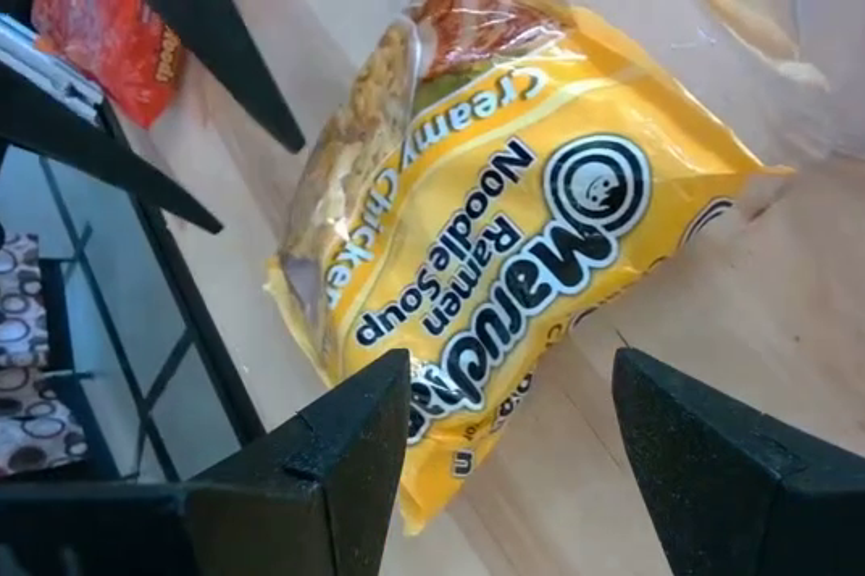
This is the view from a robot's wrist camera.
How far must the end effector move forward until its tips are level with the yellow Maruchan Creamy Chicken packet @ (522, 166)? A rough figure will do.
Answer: 3 cm
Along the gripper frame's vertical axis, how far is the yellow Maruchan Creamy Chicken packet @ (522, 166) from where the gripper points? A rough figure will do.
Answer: up by 4 cm
